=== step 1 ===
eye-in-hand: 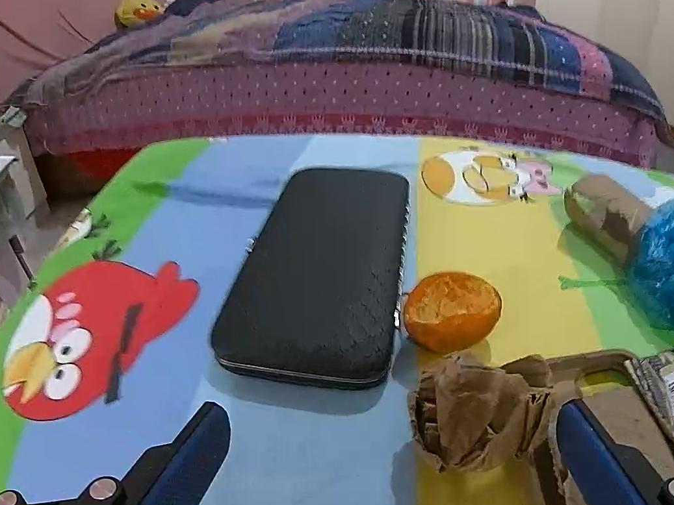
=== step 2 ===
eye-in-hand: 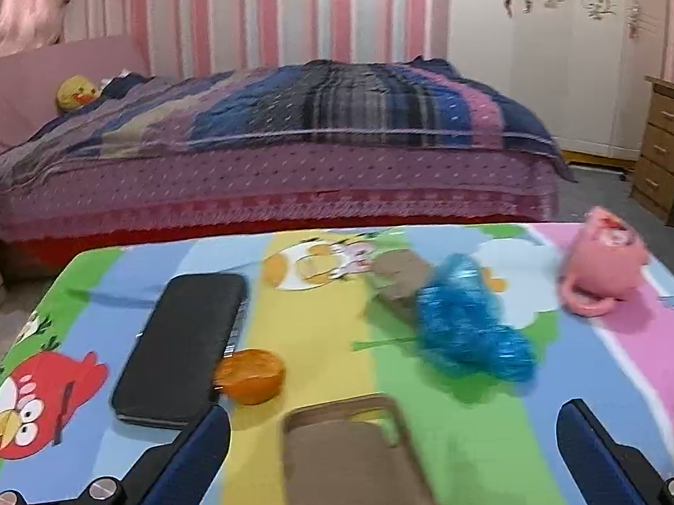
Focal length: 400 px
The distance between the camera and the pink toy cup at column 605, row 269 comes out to 0.313 meters.
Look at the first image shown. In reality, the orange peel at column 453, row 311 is 0.043 meters wide.
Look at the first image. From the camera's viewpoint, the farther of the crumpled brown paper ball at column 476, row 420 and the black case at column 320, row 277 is the black case.
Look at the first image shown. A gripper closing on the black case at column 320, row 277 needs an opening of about 0.080 meters.
